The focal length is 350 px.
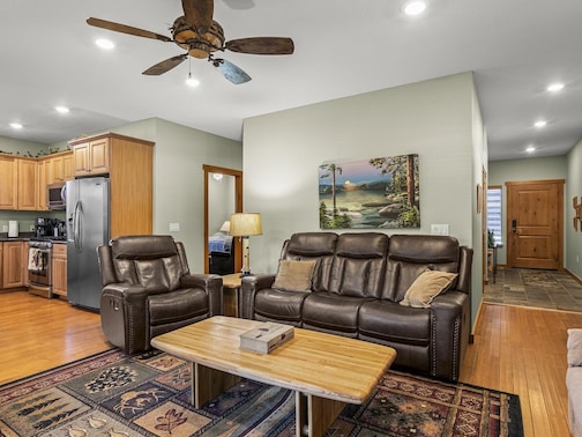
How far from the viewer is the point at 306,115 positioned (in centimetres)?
446

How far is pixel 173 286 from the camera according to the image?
12.2 feet

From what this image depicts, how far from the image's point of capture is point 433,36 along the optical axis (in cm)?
273

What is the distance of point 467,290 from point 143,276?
3139 mm

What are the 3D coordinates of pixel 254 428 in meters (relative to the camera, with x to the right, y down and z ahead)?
(-0.21, 1.20, 1.99)

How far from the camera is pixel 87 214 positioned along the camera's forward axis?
4.69 meters

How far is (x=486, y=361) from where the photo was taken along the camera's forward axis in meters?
2.95

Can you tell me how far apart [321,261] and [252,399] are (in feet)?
5.67

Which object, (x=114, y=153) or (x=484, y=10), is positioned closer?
(x=484, y=10)

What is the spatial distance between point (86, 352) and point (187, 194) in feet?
9.10

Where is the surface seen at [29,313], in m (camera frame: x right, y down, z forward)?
(-3.34, 1.22, 4.49)

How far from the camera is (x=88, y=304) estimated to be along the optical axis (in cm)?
465

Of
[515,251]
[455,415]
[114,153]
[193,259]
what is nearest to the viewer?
[455,415]

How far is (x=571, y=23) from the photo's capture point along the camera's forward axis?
2561mm

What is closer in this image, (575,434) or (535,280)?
(575,434)

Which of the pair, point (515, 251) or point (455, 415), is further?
point (515, 251)

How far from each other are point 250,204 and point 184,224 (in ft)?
3.93

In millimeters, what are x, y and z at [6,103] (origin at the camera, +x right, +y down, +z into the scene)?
(-3547, -1434, 4375)

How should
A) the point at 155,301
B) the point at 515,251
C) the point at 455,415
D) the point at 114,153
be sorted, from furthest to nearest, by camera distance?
the point at 515,251
the point at 114,153
the point at 155,301
the point at 455,415

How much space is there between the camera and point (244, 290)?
356cm

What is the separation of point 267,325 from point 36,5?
2676mm

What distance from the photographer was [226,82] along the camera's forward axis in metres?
3.70

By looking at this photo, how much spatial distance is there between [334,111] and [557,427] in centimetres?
352
